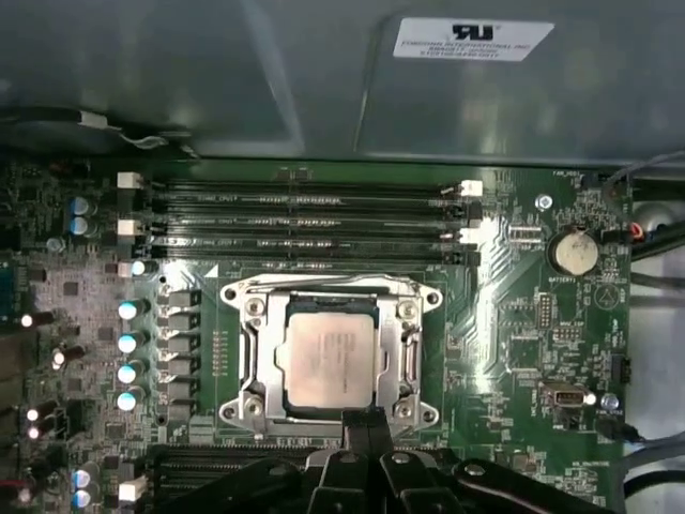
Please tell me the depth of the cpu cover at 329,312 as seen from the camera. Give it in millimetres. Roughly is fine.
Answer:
193 mm
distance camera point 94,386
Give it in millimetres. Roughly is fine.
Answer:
197 mm
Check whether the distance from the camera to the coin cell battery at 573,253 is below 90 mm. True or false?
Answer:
False
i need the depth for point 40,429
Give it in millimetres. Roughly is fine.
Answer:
186 mm
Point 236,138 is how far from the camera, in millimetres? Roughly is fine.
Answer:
175 mm
